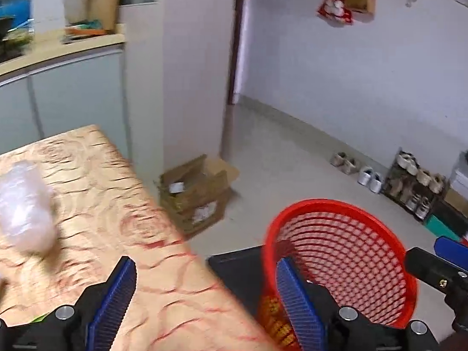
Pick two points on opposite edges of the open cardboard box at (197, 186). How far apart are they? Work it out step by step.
Actual size ≈ 30.2 cm
Edges: (183, 163), (219, 220)
Size in the image = √((219 − 183)² + (220 − 163)²) = 67 px
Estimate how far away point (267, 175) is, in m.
1.515
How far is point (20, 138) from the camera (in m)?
0.785
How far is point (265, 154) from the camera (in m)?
1.698
